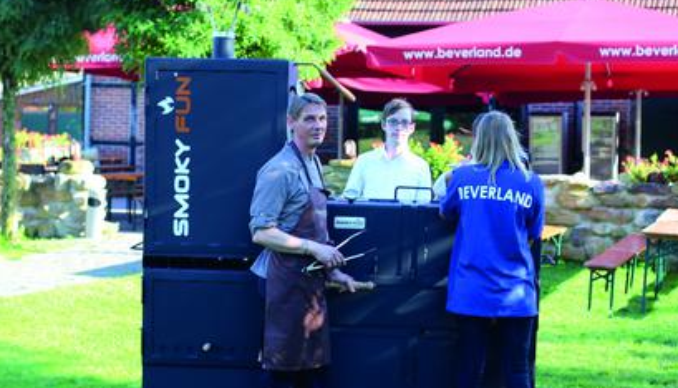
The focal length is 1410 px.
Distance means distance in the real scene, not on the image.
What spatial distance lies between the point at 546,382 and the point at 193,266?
2868 millimetres

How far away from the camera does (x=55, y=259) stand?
15232 mm

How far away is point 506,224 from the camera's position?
6.28 meters

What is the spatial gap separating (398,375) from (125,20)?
31.0ft

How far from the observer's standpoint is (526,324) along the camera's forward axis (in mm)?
6378

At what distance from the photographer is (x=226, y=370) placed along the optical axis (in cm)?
675

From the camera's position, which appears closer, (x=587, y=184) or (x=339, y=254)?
(x=339, y=254)

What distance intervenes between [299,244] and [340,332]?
62cm

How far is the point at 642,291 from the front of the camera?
12463mm

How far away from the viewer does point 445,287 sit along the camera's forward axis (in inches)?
258

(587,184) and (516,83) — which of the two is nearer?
(587,184)

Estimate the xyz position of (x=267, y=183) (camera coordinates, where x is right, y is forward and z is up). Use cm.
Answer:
(-32, 629, 5)

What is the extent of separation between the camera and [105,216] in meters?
19.8

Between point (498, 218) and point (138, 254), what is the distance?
9.99 m

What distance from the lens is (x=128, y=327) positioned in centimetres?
1060

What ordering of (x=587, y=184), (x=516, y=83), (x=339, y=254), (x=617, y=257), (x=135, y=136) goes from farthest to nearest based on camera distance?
(x=135, y=136), (x=516, y=83), (x=587, y=184), (x=617, y=257), (x=339, y=254)

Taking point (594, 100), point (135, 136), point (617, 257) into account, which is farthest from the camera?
point (135, 136)

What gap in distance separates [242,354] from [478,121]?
158cm

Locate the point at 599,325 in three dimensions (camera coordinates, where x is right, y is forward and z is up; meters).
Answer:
(2.05, 11.09, -1.04)

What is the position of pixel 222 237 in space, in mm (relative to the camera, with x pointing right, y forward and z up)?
(-550, 6651, -208)

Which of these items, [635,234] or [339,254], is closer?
[339,254]

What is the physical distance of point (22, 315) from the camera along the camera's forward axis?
11.0m

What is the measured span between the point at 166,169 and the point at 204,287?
0.59 m
